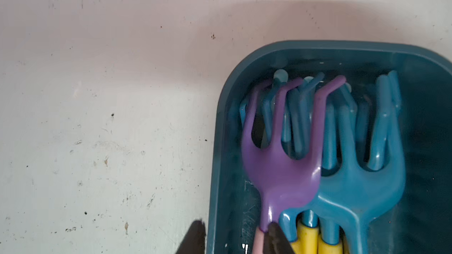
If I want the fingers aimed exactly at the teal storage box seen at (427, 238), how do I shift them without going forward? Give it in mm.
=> right: 143mm / down: 75mm
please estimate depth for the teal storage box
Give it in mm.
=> about 174mm
